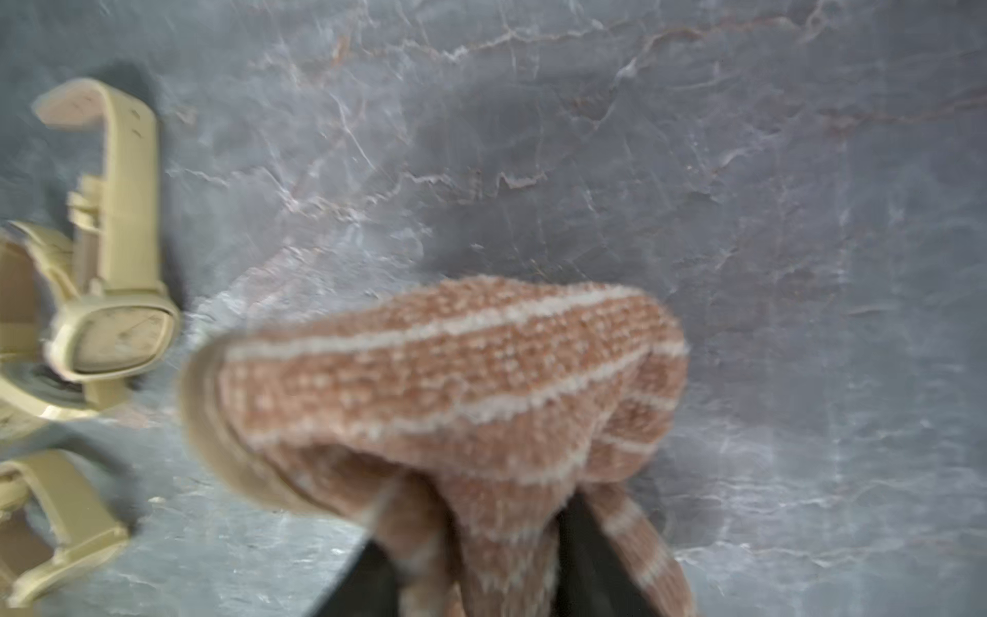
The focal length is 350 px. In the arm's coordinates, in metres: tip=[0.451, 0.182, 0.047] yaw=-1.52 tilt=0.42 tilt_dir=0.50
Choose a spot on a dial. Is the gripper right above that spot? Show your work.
Dial: at (118, 337)
Spot straight below the gripper: (504, 442)
Error right in the image: about -0.156 m
Error up in the image: about 0.031 m
Image right, in the arm's axes = (cos(yaw), sin(yaw)) = (cos(-1.52), sin(-1.52)) = (0.051, -0.999)
Image up, in the arm's axes = (-sin(yaw), cos(yaw)) = (0.999, 0.051)
Move = error right * image right + error up * image up = -0.156 * (0.051, -0.999) + 0.031 * (0.999, 0.051) = (0.023, 0.157) m
Target = tip + move = (0.451, 0.182) + (0.023, 0.157) = (0.474, 0.339) m
Distance to move = sqrt(0.023^2 + 0.157^2) = 0.159 m
Lined up (within 0.02 m)? 0.159 >= 0.02, so no
